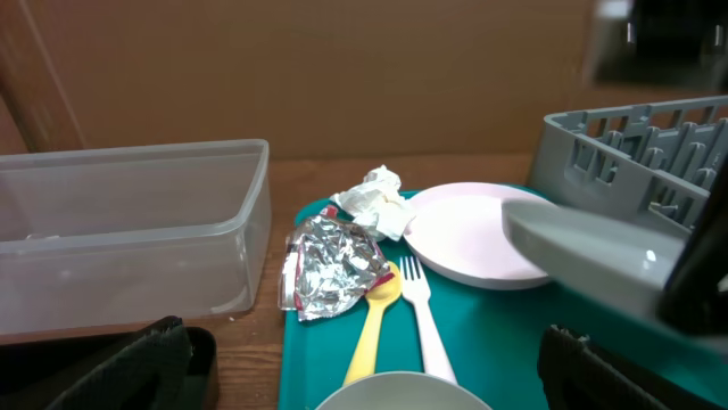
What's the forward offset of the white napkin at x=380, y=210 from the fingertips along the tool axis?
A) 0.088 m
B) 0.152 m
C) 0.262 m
C
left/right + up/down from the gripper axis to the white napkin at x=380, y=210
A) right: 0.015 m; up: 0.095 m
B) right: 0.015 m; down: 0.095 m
B
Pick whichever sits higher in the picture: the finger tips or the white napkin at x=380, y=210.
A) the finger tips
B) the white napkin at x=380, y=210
B
